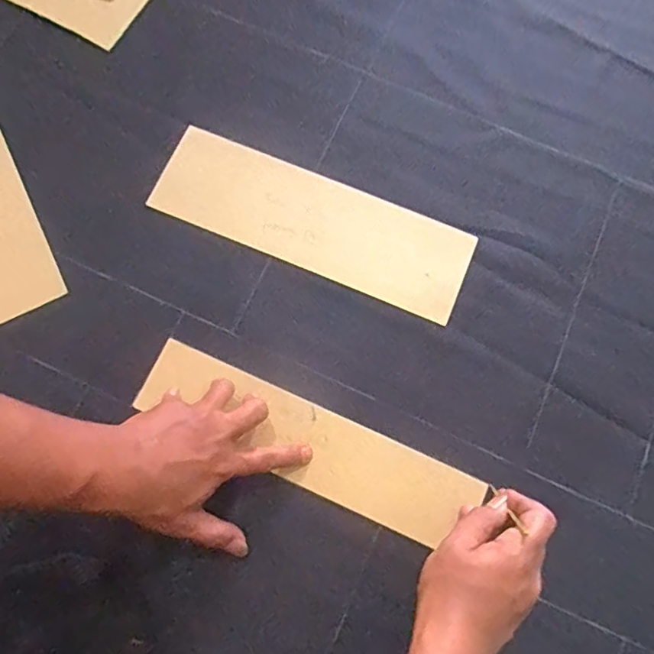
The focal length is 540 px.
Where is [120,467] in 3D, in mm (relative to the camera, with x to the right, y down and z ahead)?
(-134, 91, 353)

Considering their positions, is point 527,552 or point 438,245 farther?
point 438,245

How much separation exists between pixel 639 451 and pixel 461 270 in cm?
22.9

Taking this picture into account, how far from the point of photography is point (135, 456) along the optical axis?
36.9cm

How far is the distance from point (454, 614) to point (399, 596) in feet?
0.368

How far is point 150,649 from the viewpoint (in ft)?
1.443

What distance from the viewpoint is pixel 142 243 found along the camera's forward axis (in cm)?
53.7

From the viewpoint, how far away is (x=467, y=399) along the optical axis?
504mm

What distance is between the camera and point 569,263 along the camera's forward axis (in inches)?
20.86

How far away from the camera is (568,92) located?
0.588 metres

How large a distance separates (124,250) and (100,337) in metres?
0.088

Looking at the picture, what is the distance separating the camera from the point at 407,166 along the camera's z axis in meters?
0.564

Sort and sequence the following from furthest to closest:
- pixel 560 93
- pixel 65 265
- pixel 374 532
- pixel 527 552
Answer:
pixel 560 93, pixel 65 265, pixel 374 532, pixel 527 552

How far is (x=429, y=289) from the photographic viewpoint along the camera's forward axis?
1.716 ft

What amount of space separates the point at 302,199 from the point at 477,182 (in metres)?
0.181

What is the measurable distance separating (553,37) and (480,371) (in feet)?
1.294

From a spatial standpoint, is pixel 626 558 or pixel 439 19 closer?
pixel 626 558

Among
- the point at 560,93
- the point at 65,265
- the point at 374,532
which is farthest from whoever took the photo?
the point at 560,93

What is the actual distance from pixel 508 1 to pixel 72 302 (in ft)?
1.898

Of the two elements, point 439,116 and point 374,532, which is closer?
point 374,532

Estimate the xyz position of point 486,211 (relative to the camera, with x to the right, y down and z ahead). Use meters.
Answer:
(0.161, -0.117, 0.549)

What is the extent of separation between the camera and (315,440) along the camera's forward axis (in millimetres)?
487

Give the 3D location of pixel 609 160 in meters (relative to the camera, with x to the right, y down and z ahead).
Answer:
(0.292, -0.172, 0.564)
